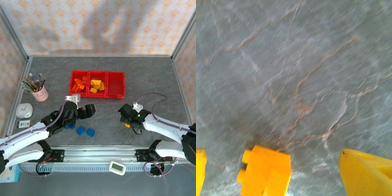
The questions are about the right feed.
Which direction, up or down in its own view, must the hand go to point right at the yellow lego at <266, 173>?
=> down
What is the depth value of the yellow lego at <266, 173>? (Unit: centimeters) A rough figure will do. Digits only.
=> 10
